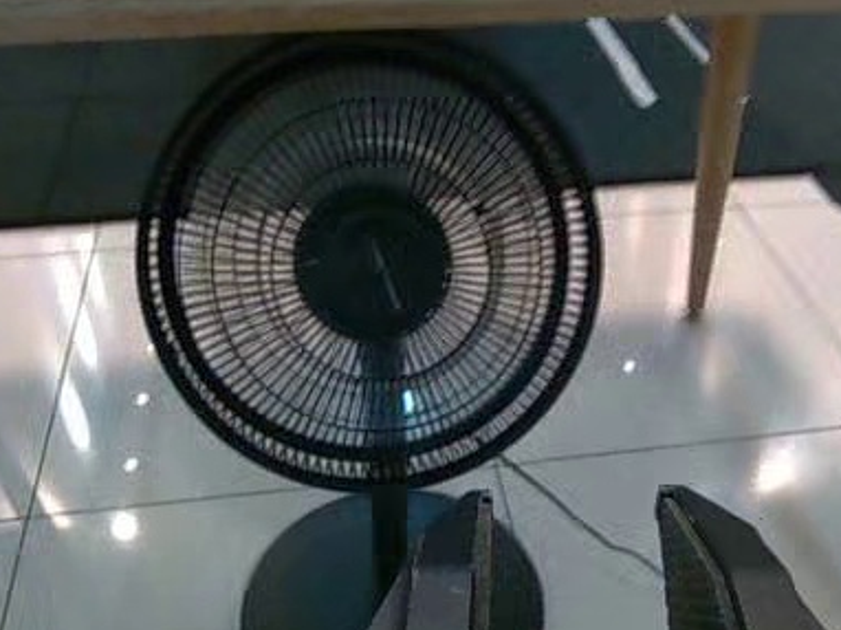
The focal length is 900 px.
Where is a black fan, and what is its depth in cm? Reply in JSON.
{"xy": [368, 254], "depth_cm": 59.8}
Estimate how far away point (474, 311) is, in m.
0.619
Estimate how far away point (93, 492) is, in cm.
103.7
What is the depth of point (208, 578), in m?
0.963
